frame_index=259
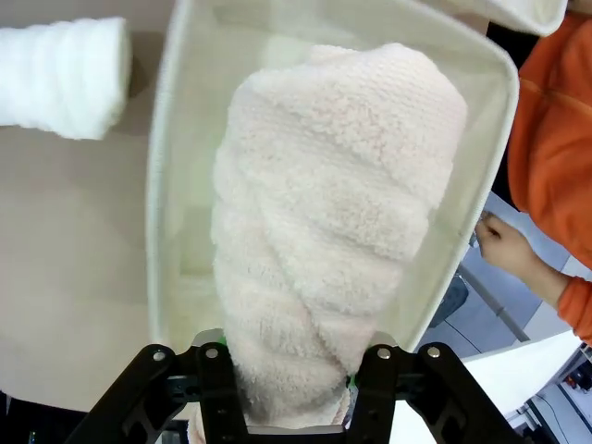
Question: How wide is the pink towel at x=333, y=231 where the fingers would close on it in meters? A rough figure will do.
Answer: To grasp the pink towel at x=333, y=231, the gripper must open about 0.06 m.

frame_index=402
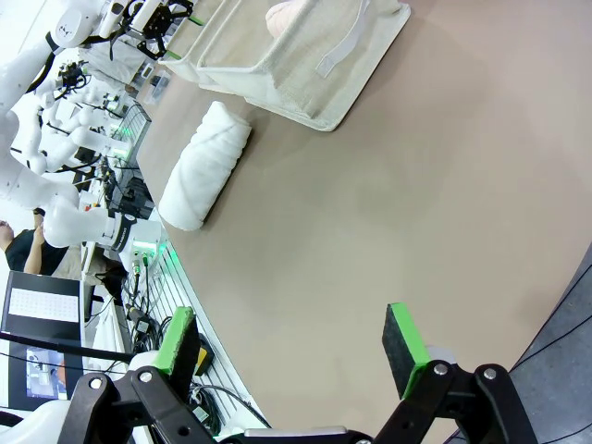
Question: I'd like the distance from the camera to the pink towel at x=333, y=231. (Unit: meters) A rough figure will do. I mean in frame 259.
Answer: Along the camera's viewing axis, the pink towel at x=333, y=231 is 0.08 m out.

